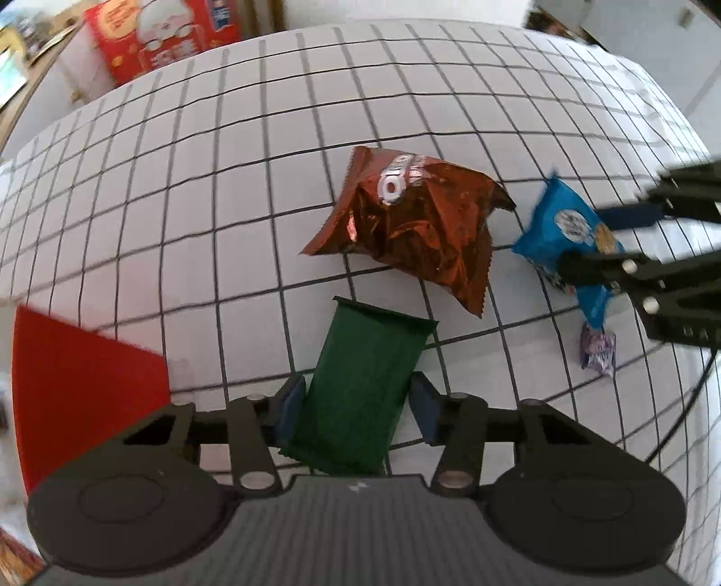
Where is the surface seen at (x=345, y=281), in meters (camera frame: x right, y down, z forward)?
(-0.006, -0.010, 0.183)

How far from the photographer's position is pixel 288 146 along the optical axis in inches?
8.35

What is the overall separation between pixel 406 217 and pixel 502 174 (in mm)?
111

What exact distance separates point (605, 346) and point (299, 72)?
0.309 meters

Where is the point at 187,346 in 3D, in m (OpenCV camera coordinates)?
(-0.096, 0.026, 0.172)

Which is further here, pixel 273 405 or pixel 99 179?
pixel 99 179

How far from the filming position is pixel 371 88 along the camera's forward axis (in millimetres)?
231

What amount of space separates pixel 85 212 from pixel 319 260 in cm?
20.6

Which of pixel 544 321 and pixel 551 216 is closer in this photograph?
pixel 551 216

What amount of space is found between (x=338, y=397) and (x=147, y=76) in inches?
14.77

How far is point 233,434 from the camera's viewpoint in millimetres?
75

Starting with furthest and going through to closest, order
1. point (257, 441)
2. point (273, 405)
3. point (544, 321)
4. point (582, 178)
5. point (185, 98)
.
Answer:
point (185, 98) → point (582, 178) → point (544, 321) → point (273, 405) → point (257, 441)

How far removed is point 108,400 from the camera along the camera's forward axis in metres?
0.109

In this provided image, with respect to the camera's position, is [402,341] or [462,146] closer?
[402,341]

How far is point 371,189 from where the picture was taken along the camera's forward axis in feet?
0.479

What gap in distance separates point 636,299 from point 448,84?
22.6cm

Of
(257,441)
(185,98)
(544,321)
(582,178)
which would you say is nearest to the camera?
(257,441)

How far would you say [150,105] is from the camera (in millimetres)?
234

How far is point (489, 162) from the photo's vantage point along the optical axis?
0.209 metres

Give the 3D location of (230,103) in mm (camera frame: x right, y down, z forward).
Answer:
(-104, -162, 228)

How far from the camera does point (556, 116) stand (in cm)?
23.0

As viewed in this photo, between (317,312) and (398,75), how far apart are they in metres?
0.211

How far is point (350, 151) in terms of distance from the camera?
210 mm
